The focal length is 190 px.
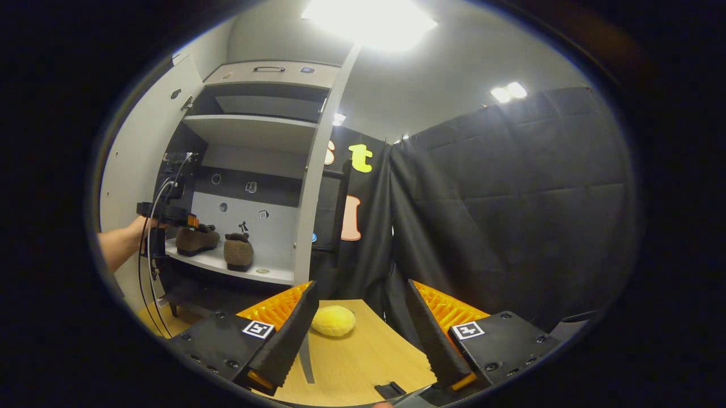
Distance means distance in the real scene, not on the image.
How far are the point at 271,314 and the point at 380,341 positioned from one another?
653mm

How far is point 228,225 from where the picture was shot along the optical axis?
564 mm

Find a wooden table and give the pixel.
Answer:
(363,357)

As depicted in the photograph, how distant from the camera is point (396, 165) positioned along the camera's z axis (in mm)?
1365

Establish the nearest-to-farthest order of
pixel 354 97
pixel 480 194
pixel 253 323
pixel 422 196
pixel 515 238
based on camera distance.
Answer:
pixel 253 323 → pixel 515 238 → pixel 480 194 → pixel 422 196 → pixel 354 97

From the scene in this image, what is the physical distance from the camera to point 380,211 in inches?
48.89

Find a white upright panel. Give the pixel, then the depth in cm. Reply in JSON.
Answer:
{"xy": [309, 215], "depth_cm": 16.9}

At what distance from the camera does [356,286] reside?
108.9 cm

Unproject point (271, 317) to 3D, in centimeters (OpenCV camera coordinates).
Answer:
(-5.6, 7.6, 8.2)

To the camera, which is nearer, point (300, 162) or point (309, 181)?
point (309, 181)

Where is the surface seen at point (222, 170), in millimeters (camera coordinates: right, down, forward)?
(-574, -175, 563)

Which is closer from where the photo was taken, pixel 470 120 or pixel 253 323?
pixel 253 323

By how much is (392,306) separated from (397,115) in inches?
70.67

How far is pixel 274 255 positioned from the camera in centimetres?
61.4

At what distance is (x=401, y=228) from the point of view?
1.133 meters

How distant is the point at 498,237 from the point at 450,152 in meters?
0.641

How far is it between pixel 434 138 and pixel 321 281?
1.306 m

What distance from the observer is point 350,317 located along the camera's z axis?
23.18 inches

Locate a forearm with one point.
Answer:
[116,246]

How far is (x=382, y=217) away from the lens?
1.237 metres
